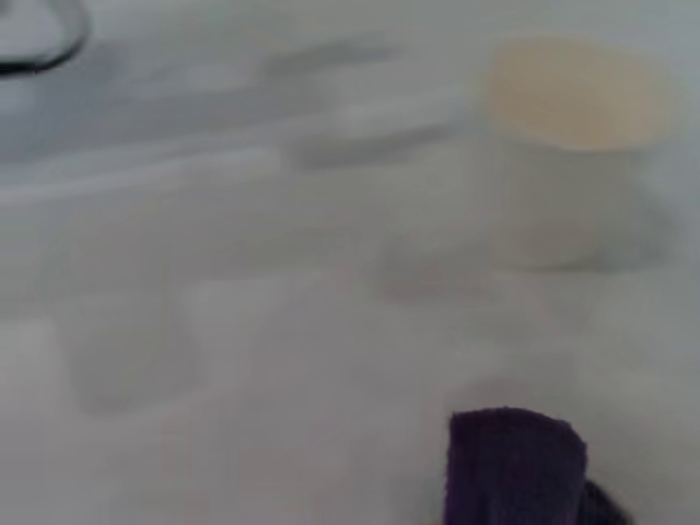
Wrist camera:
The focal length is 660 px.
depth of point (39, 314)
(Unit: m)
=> about 0.277m
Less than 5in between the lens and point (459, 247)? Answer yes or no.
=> no
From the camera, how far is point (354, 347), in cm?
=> about 27.1cm
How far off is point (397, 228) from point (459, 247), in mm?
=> about 31mm
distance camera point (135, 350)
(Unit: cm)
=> about 26.8cm
